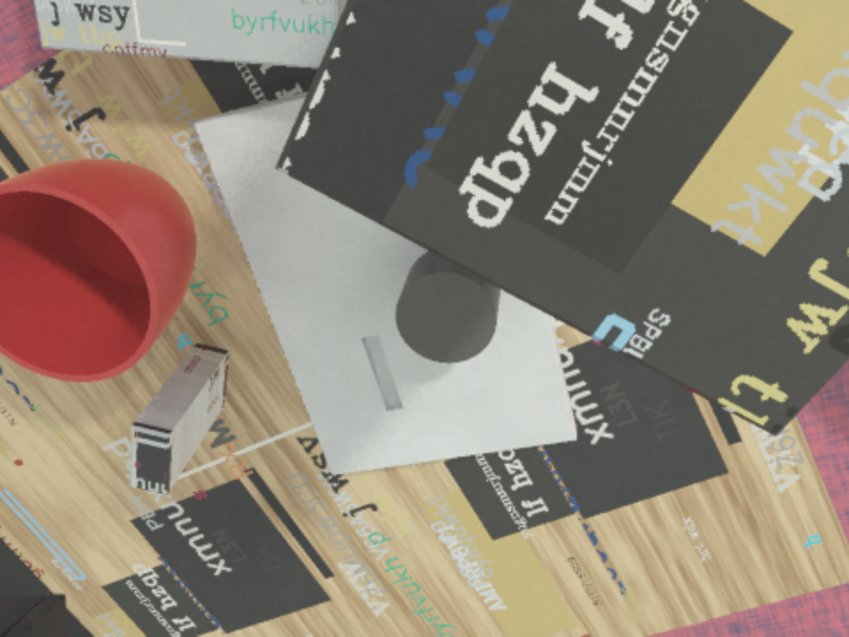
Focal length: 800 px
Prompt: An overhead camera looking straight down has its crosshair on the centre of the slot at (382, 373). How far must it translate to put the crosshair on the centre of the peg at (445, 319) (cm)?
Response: 4

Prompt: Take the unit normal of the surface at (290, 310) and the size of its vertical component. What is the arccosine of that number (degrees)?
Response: 0

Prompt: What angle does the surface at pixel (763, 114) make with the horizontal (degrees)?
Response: 0

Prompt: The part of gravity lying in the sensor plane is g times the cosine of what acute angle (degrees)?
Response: 61

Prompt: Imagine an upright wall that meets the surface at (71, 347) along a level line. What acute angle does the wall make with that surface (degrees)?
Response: 3

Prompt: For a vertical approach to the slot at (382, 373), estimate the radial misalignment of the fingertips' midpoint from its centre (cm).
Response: 7

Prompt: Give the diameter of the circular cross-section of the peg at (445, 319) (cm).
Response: 3

